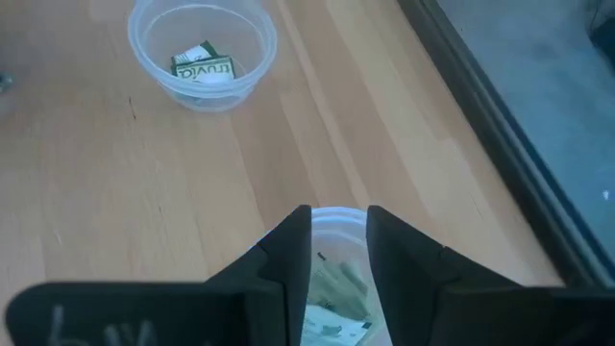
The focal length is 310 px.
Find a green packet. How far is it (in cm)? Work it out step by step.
Pixel: (202, 52)
Edges: (172, 57), (214, 48)
Apparent size = sqrt((214 - 172)**2 + (57 - 48)**2) = 43 px
Real size ~ 3.6 cm
Depth = focal length * real size / apparent size = 310 * 3.6 / 43 = 26.0 cm
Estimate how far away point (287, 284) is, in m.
0.061
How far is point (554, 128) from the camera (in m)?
1.630
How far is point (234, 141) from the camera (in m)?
0.260
